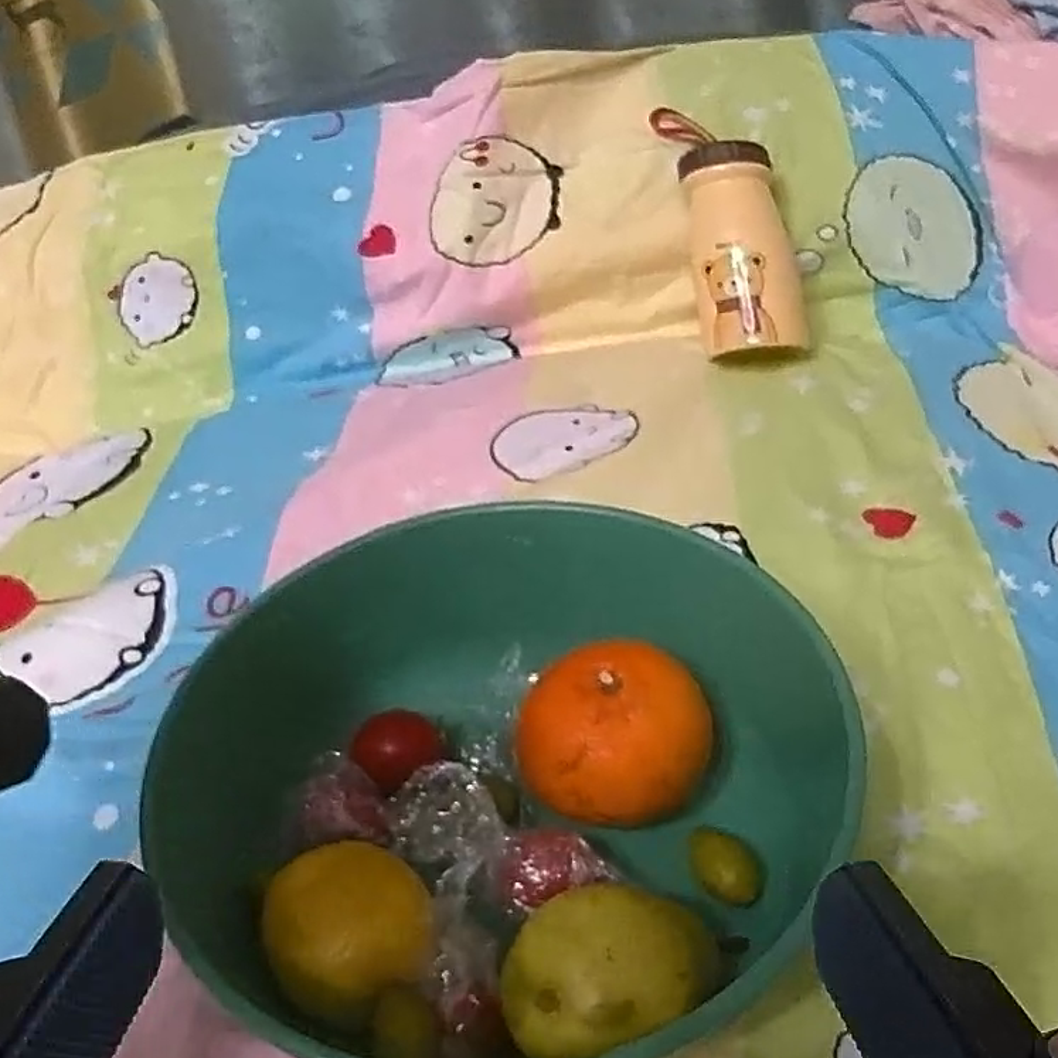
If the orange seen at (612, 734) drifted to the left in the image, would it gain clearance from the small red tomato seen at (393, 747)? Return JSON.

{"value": "no"}

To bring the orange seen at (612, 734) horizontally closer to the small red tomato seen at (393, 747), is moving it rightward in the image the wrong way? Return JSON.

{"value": "yes"}

